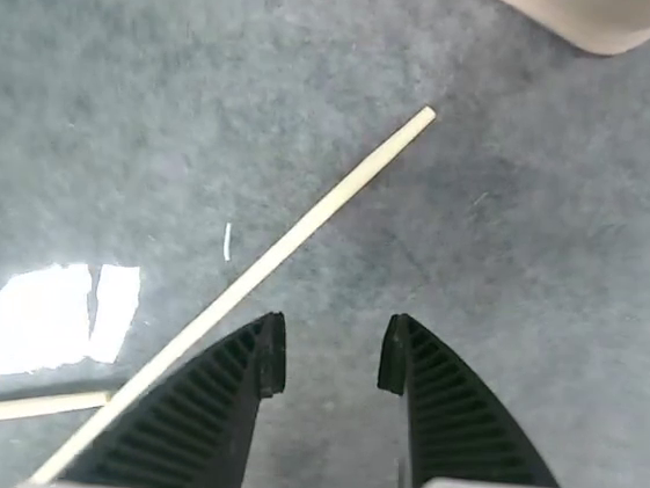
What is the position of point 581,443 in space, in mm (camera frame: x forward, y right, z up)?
(186, 91, -71)

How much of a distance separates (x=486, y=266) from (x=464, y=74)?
63 millimetres

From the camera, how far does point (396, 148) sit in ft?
0.552

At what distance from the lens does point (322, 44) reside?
164 mm

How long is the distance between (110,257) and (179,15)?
8.0 cm

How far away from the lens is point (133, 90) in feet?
0.540

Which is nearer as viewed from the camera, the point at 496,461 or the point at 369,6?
the point at 496,461

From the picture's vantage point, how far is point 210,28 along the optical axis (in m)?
0.162

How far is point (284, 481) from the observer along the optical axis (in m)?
0.186

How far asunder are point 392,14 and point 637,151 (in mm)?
91

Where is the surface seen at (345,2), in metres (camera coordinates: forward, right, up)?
(0.162, 0.006, 0.074)

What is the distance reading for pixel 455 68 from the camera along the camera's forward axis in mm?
166

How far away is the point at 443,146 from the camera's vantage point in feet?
0.556

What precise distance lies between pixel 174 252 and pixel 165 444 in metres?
0.095

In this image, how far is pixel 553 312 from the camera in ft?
0.586

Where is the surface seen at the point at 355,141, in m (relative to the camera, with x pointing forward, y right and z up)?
(0.169, 0.010, 0.033)

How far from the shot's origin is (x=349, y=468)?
18.5 centimetres

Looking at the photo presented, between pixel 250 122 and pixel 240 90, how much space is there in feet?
0.033

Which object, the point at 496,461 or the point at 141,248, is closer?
the point at 496,461

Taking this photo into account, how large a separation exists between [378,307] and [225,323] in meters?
0.052

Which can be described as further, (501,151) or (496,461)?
(501,151)
